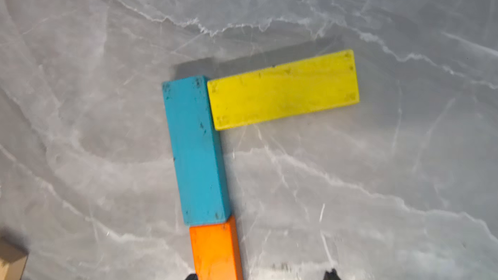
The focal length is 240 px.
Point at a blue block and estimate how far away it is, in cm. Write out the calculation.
Location: (195, 140)
Edges: (173, 155), (220, 147)
Apparent size = √((220 − 173)² + (155 − 147)²) = 48 px
Actual size ≈ 3.1 cm
Distance = focal length × actual size ÷ apparent size = 240 × 3.1 ÷ 48 = 15.5 cm
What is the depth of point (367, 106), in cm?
15.4
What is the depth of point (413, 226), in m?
0.157
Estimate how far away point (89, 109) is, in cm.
17.9
